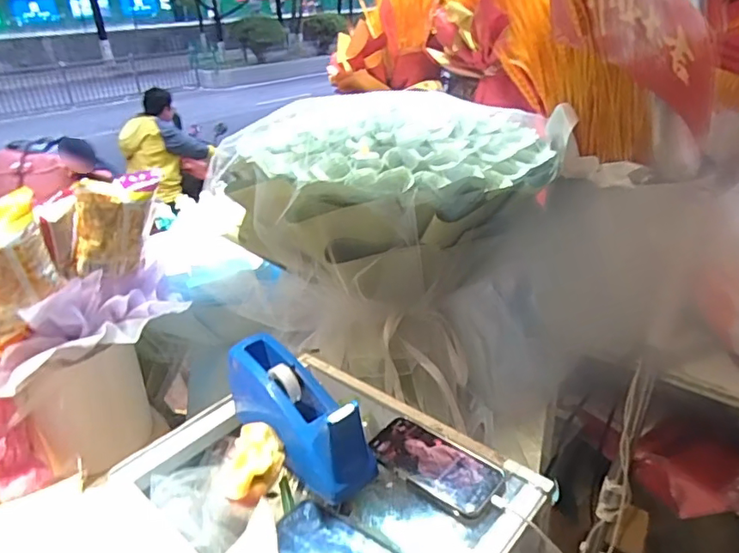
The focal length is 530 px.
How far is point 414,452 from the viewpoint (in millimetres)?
604

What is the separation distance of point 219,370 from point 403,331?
549 millimetres

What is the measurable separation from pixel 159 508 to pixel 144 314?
1.394 ft

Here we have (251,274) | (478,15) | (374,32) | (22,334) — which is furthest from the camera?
(374,32)

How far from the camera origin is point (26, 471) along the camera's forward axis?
2.867 ft

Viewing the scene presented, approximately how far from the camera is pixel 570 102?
0.725 meters

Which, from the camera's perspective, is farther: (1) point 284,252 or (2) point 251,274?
(2) point 251,274

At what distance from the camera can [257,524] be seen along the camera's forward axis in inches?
14.80

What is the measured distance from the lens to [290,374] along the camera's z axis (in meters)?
0.615

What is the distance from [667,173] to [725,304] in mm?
187

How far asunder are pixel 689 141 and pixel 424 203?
0.363 meters

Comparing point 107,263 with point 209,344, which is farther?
point 209,344

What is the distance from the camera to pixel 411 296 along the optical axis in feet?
2.449

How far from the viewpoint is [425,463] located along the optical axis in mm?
591

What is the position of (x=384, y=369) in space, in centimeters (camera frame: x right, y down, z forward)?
(2.3, 14.8, 84.2)

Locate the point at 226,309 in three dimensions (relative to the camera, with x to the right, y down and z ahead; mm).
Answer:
(-287, 67, 1062)

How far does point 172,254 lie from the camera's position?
5.123 feet

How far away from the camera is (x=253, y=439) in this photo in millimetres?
576

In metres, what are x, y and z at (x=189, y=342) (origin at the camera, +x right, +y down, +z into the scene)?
(-0.380, 0.139, 1.112)

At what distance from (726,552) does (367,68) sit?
148.2 centimetres

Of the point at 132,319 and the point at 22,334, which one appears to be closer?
the point at 22,334

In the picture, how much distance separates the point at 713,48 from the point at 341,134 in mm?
427

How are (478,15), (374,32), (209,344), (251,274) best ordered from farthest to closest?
(374,32) → (478,15) → (209,344) → (251,274)
